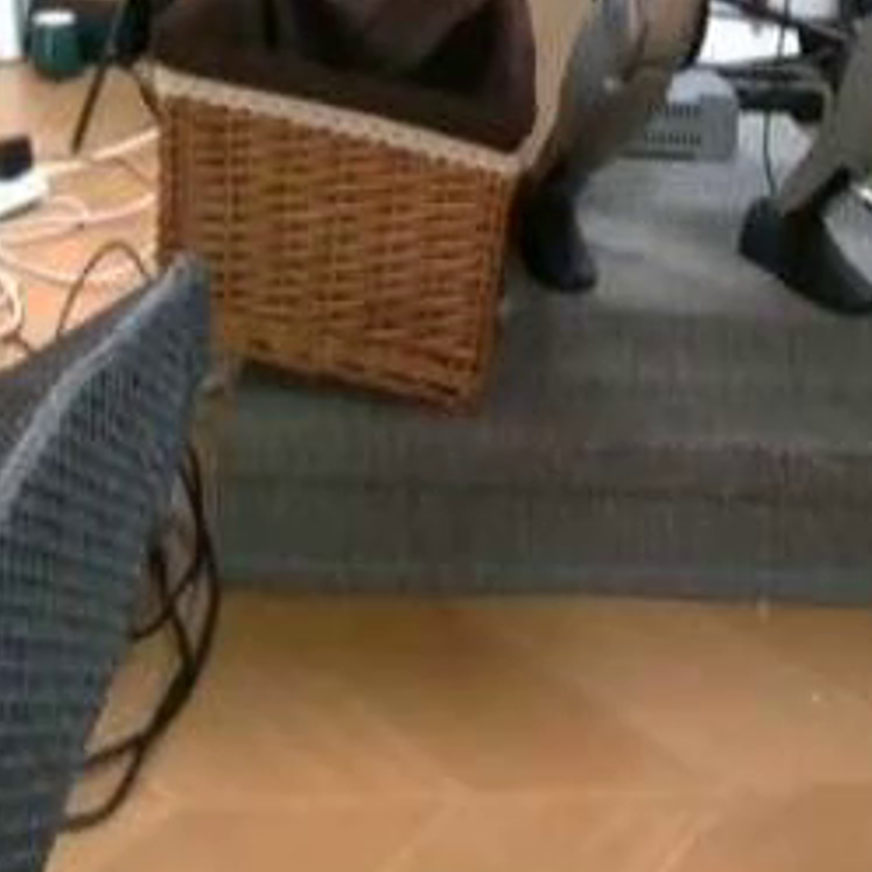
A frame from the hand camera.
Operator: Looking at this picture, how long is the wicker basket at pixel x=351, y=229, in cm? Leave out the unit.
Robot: 29.2
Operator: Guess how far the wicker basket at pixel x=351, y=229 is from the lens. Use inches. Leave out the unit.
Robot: 38.3
